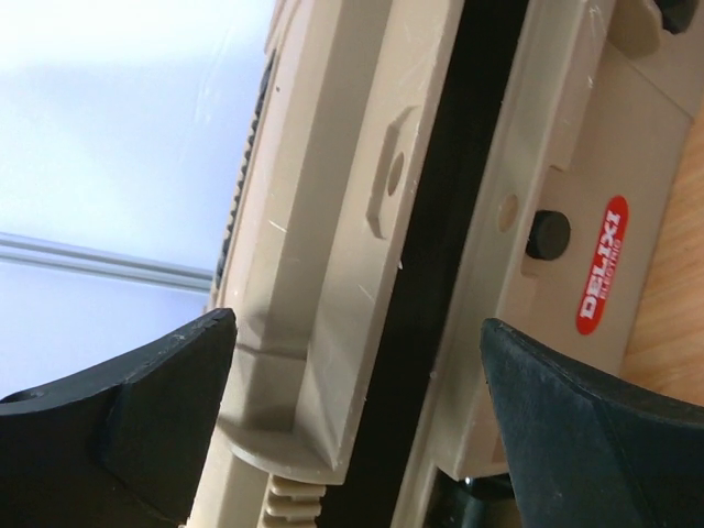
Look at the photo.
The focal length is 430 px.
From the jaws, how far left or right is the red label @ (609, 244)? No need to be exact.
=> right: 14 cm
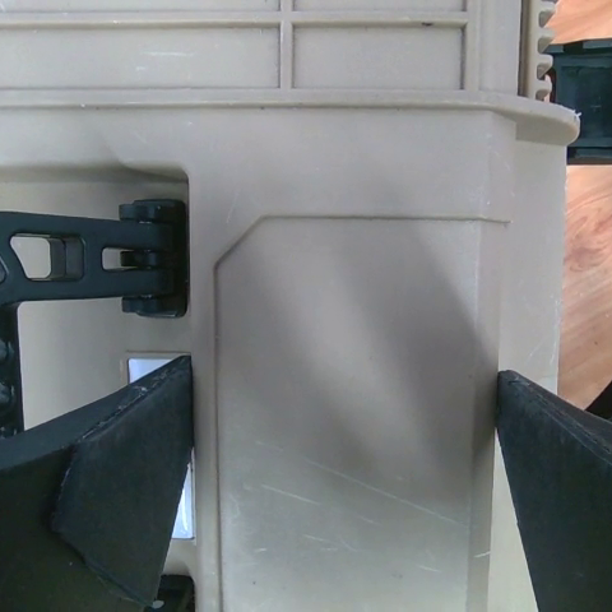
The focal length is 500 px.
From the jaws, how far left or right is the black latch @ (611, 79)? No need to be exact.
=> right: 9 cm
